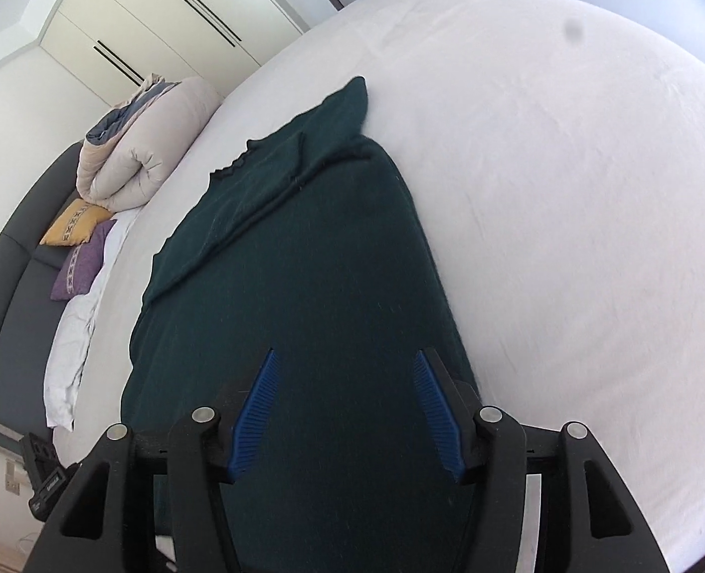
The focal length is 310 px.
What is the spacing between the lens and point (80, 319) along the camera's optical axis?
3.301ft

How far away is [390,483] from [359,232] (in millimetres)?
176

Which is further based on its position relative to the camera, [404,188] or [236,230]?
[236,230]

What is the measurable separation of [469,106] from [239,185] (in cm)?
32.7

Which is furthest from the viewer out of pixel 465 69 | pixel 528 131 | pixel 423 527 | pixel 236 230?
pixel 236 230

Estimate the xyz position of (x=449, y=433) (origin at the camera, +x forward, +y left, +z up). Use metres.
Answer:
(0.078, -0.028, -0.042)

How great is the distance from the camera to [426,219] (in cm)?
21.1

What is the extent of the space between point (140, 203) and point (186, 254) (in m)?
1.287

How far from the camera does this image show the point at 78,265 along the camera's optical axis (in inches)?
45.87

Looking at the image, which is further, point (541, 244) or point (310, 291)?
point (310, 291)

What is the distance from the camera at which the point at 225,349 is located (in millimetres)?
273

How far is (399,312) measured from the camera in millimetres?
189

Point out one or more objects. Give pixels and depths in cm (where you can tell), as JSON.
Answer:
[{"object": "yellow cushion", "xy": [74, 225]}, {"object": "rolled duvet", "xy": [144, 152], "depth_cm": 105.7}, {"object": "purple cushion", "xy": [81, 263], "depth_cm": 117.0}, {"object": "dark headboard", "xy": [9, 303]}]

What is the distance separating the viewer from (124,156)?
1.064 meters

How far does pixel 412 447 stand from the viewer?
14.6 centimetres

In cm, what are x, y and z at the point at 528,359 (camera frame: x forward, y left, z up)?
(13.2, -8.7, -3.6)

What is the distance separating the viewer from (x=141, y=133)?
41.29 inches

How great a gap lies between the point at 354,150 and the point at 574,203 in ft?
0.692
